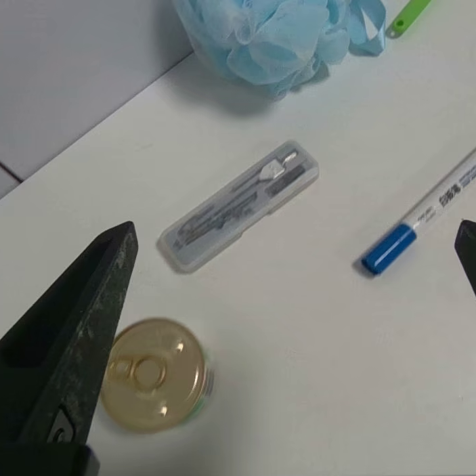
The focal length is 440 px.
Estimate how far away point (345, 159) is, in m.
0.343
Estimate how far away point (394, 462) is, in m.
0.257
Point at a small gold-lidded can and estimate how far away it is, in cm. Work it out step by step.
Pixel: (156, 388)
Opposite edges: (133, 324), (171, 426)
Size in the image = sqrt((171 - 133)**2 + (426 - 324)**2) = 109 px
True size ~ 6.6 cm
Distance from the camera = focal length * true size / size in the image = 440 * 6.6 / 109 = 26.6 cm
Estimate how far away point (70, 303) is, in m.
0.089
